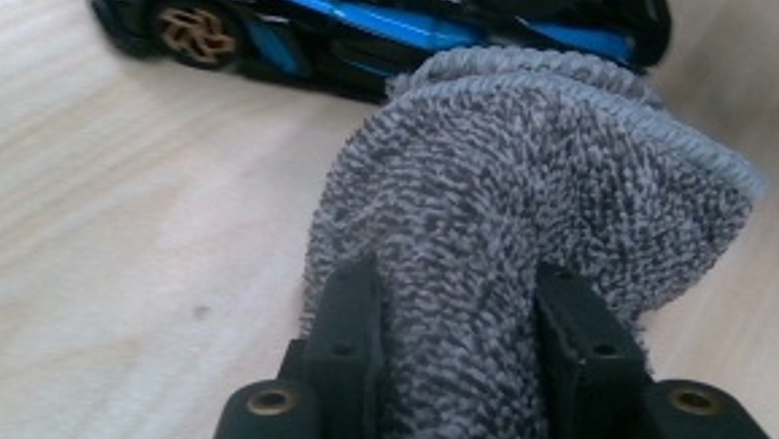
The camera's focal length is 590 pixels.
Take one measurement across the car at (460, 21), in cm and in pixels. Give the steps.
Physical size ~ 14.6 cm
Opposite edges: (101, 21), (669, 21)
Apparent size = 669 - 101 = 568 px
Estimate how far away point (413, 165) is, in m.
0.089
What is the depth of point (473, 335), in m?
0.073
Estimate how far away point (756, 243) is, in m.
0.179
